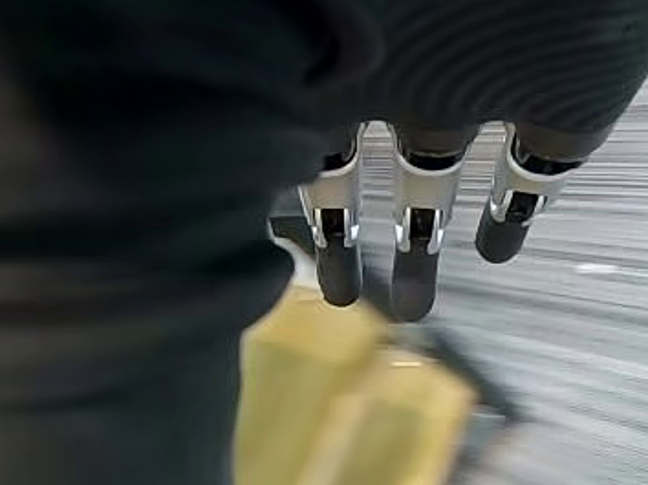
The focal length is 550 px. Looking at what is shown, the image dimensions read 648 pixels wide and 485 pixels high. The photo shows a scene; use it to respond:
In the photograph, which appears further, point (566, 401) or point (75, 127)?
point (566, 401)

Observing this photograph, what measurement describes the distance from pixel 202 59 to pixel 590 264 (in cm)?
65.1

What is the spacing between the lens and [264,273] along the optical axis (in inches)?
2.41

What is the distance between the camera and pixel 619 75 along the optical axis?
0.074 meters

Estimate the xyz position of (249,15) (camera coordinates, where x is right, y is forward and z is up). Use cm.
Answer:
(-0.6, 4.9, 1.9)

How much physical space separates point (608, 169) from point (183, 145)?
2.359 ft

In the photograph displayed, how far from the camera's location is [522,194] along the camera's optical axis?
143 mm

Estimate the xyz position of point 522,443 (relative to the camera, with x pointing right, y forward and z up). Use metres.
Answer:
(0.213, 0.552, -0.215)

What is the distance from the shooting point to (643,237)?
600 millimetres

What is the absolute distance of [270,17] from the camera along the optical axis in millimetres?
50

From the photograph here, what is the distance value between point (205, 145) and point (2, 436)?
3.1cm

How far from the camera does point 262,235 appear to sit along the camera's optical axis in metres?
0.063

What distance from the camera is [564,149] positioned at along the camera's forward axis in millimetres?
108

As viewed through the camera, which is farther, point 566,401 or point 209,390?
point 566,401

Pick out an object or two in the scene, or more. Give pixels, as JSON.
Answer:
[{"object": "shoe rack", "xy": [332, 443]}]

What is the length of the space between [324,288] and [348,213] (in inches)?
1.22

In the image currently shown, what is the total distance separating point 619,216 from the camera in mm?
627

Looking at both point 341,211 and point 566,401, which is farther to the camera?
point 566,401
